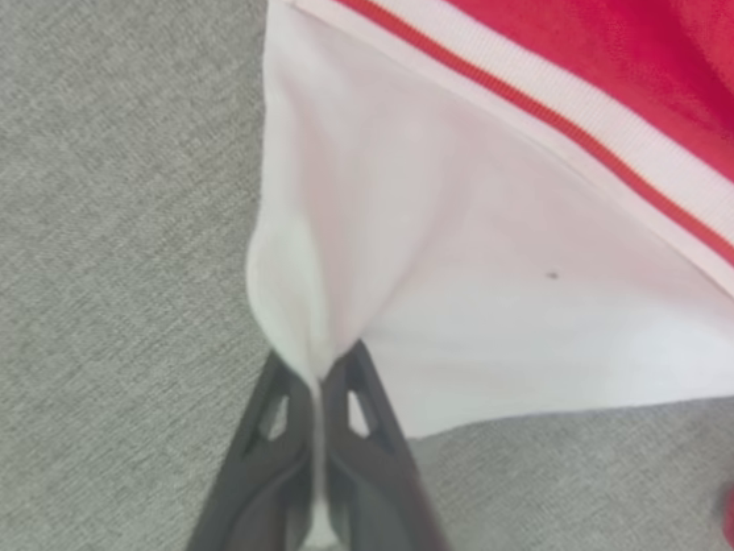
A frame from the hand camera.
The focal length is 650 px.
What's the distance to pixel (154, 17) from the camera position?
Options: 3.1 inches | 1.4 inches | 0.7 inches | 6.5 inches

6.5 inches

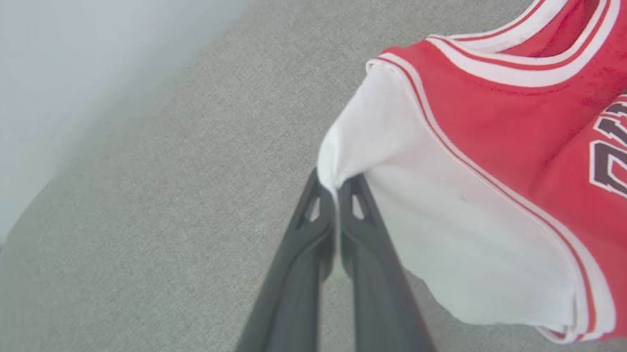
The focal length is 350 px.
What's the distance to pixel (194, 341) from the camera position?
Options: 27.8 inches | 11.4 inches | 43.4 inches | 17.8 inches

11.4 inches

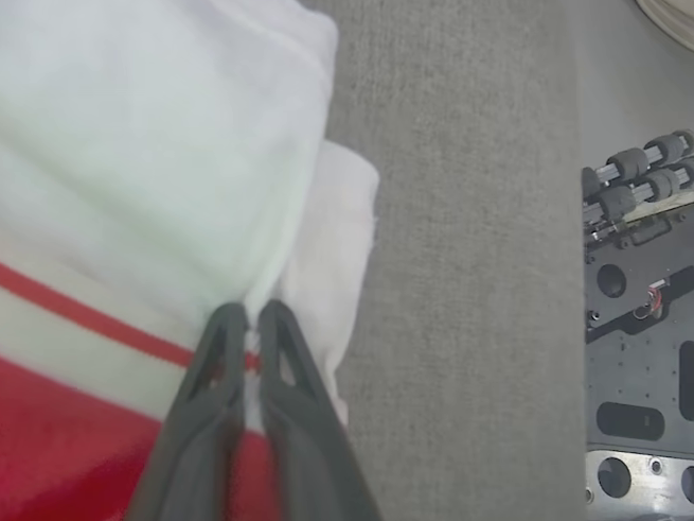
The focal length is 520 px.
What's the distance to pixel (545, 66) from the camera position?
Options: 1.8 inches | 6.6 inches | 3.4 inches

6.6 inches

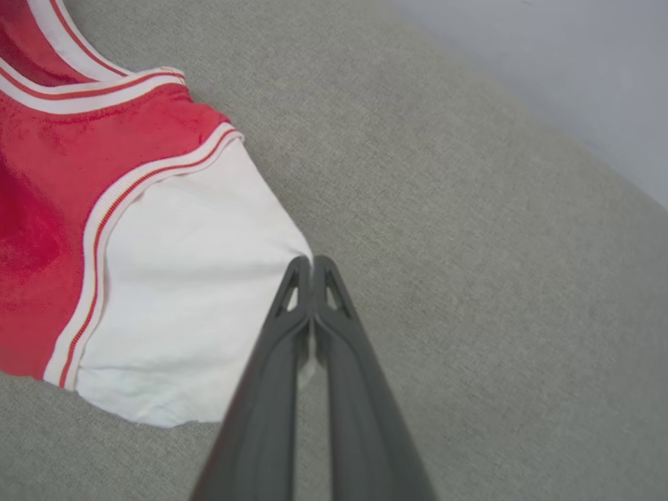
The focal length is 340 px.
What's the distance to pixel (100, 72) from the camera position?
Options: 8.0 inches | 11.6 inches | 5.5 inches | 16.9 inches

8.0 inches

